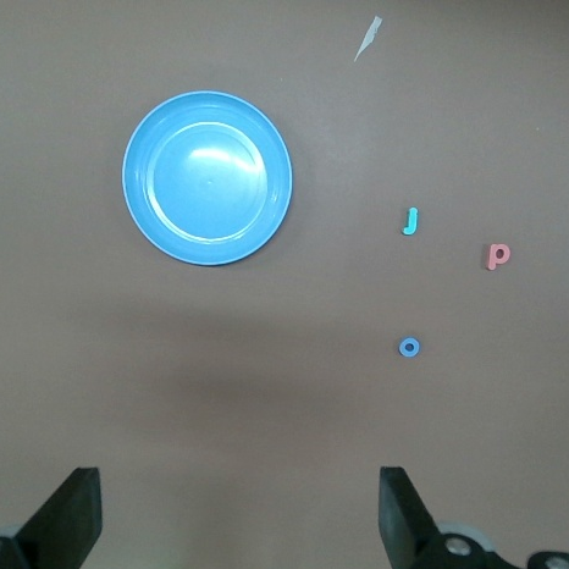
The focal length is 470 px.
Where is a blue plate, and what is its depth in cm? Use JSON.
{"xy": [206, 159], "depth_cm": 56.4}
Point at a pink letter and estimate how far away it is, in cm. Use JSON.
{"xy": [500, 250], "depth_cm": 58.6}
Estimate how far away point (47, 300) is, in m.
0.600
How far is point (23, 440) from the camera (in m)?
0.632
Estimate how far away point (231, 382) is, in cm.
61.6
